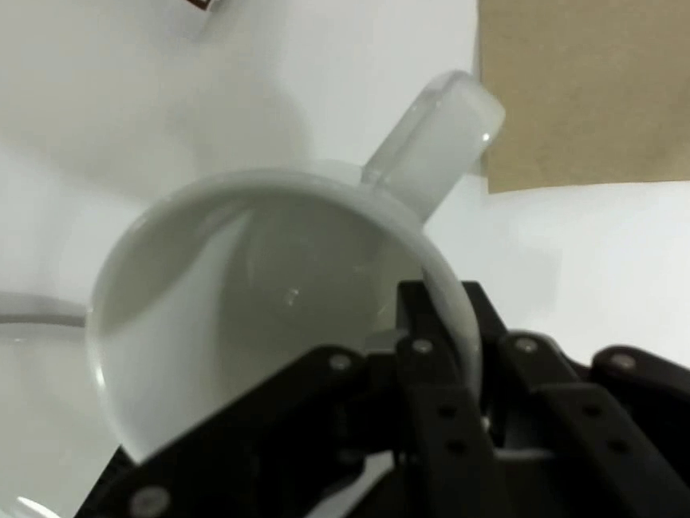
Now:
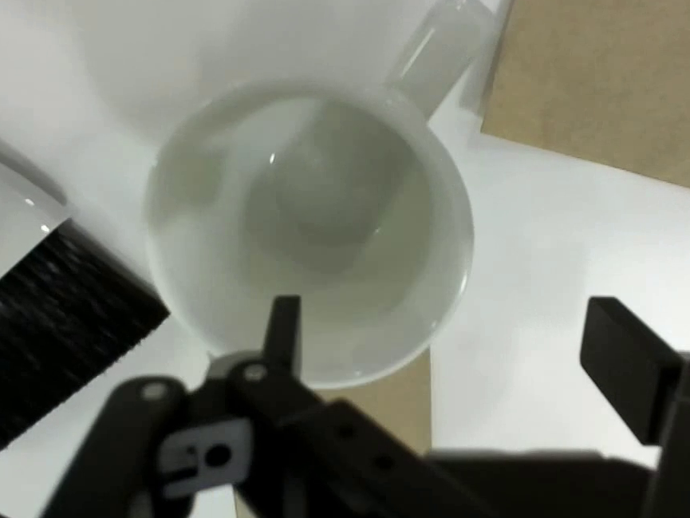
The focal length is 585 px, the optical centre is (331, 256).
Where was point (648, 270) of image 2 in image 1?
[679, 259]
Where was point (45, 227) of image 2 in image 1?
hidden
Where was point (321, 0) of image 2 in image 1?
[320, 126]
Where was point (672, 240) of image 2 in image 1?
out of view
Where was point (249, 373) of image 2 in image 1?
on the gripper
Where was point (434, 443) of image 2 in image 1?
hidden
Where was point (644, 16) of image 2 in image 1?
[598, 55]
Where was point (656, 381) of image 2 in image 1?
on the gripper
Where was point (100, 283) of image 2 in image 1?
hidden
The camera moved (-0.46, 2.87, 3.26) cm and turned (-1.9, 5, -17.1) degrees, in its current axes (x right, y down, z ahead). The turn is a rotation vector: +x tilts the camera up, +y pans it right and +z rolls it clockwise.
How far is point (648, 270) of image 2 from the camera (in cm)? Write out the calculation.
Match in image 1: (679, 259)
Lens distortion: small
Corrected for the turn = (679, 259) rotated by (1.9, -5, 17.1) degrees = (601, 330)
Shift in y = 330 - 270 = 60 px
Pixels from centre = 330 - 256 = 74 px
Depth = (focal length * move down - pixels from centre * move ahead) / shift = (585 * 2.87 - 74 * 3.26) / 60 = (1678.95 - 241.24) / 60 = 1437.71 / 60 = 24.0 cm
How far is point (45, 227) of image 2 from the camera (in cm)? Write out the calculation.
Match in image 1: hidden, so can't triangulate
Depth by eye ~ 24.0 cm
